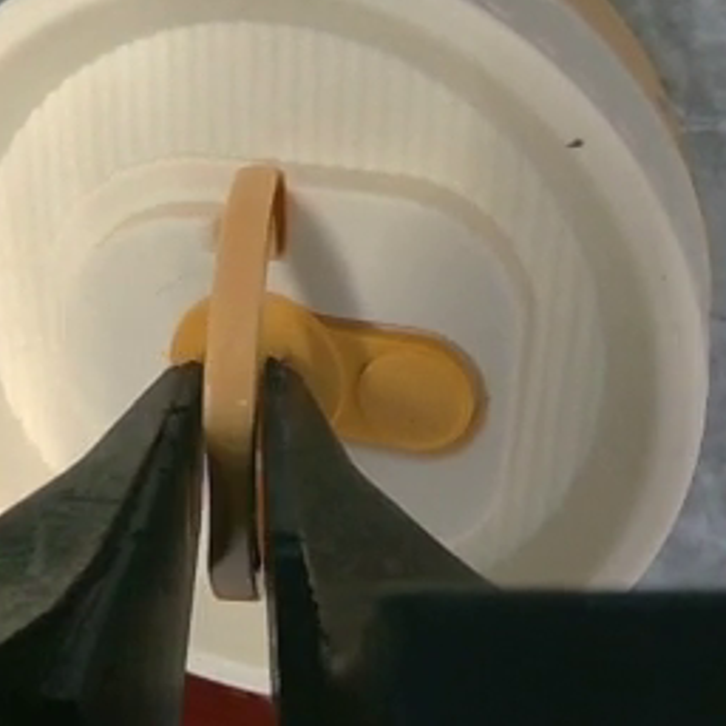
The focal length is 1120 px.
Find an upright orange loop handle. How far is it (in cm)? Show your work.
Position in the image: (248, 248)
Edge pixels: (222, 599), (253, 167)
Span in pixels = √((253 - 222)² + (599 - 167)²) = 433 px
Actual span ≈ 5.3 cm
Depth = focal length · actual span / span in pixels = 1120 · 5.3 / 433 = 13.7 cm
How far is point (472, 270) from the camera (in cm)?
13.7
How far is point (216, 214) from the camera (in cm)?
14.4
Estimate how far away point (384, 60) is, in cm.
13.2
